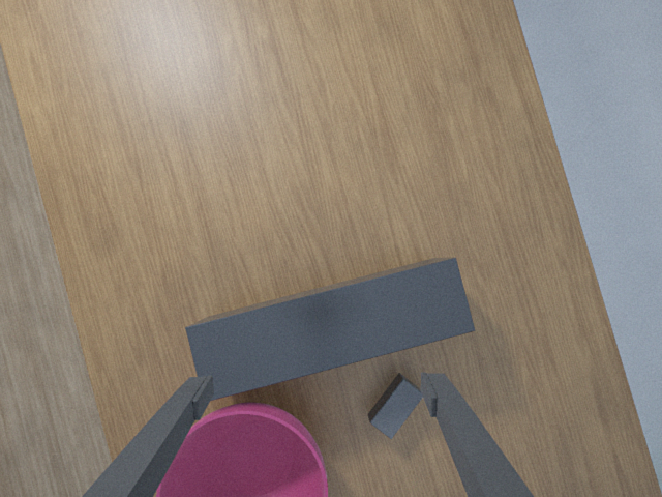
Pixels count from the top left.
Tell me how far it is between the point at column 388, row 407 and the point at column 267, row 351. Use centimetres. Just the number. 14
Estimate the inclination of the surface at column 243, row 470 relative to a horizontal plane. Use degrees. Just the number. 0
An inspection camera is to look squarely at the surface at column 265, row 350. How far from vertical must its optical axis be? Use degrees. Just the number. 0
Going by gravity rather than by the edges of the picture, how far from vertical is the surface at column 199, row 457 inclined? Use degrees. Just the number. 41
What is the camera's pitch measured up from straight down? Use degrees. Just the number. 2
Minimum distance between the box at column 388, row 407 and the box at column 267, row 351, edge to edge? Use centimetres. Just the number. 4
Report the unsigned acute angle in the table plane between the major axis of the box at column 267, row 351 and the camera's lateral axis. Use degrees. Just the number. 14
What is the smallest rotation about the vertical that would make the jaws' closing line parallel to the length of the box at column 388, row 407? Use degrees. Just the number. 51
